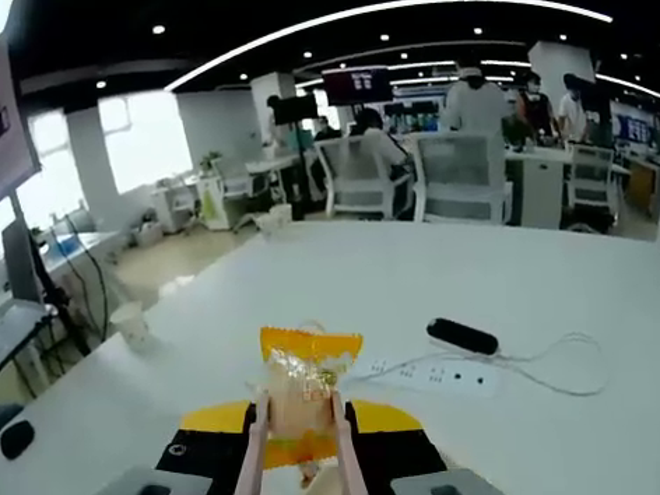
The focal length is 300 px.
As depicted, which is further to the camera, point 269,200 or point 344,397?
point 269,200

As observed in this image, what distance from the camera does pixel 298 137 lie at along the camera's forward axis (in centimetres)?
371.7

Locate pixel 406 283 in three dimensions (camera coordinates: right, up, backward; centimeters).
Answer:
(15.7, -7.2, -59.1)

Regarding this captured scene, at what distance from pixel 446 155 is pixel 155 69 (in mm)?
4582

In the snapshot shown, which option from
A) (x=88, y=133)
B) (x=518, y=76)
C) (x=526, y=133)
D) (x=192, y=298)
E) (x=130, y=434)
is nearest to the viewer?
(x=130, y=434)

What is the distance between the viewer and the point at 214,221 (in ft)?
12.696

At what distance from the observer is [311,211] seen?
3776 mm

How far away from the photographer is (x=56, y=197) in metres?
2.866

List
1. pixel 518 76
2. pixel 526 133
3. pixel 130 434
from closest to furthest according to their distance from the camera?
pixel 130 434 → pixel 526 133 → pixel 518 76

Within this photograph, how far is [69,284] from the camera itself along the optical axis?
1.488 m

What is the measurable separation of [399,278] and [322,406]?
51.8 cm

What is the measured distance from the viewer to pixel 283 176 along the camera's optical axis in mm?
3887

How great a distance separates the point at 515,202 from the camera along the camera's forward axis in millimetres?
2277

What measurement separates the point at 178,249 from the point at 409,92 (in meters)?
5.351

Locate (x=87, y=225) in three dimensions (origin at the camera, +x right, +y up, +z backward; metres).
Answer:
(-3.627, 0.394, -3.349)

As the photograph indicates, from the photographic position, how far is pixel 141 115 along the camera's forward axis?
408.6 centimetres

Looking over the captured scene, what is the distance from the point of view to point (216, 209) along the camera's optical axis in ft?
12.299

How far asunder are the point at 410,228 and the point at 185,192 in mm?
4081

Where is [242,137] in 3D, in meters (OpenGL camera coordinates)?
(-1.929, 2.520, -6.177)

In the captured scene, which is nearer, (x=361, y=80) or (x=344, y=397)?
(x=344, y=397)

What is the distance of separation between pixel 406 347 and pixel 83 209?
189.57 inches

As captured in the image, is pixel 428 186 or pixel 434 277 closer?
pixel 434 277

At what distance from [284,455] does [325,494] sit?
178 millimetres
